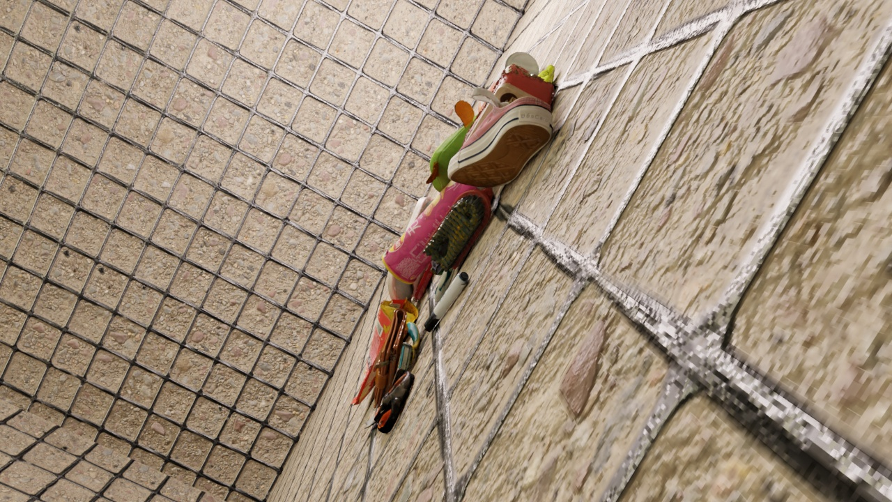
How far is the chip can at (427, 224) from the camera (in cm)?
107.2
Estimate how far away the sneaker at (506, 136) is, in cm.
89.4
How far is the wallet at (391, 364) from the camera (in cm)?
102.4
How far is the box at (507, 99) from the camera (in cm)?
97.8
